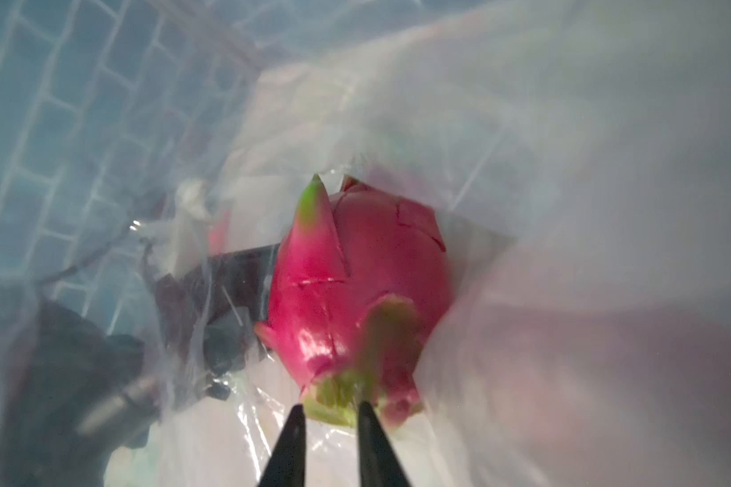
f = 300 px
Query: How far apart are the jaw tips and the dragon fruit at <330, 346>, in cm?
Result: Distance is 2.2 centimeters.
